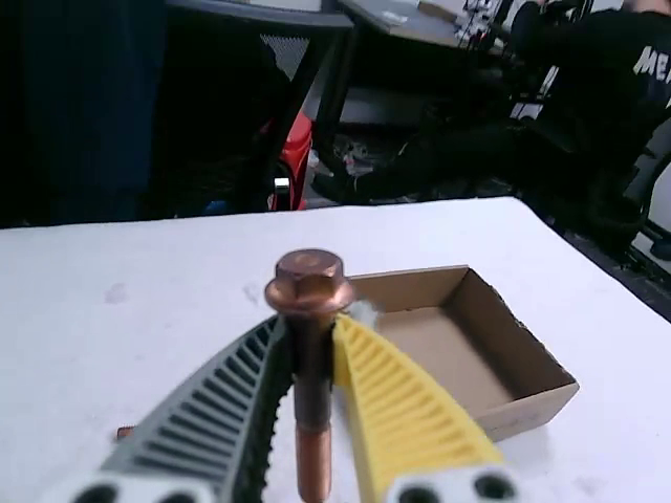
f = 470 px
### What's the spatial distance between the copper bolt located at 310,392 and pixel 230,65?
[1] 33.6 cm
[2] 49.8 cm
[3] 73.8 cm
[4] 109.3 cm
2

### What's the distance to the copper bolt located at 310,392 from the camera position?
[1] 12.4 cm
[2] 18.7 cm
1

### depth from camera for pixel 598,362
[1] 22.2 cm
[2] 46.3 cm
2

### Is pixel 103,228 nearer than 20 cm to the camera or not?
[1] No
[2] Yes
1

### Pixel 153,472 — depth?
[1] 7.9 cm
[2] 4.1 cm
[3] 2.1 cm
1

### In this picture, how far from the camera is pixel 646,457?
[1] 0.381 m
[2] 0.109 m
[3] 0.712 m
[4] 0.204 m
1

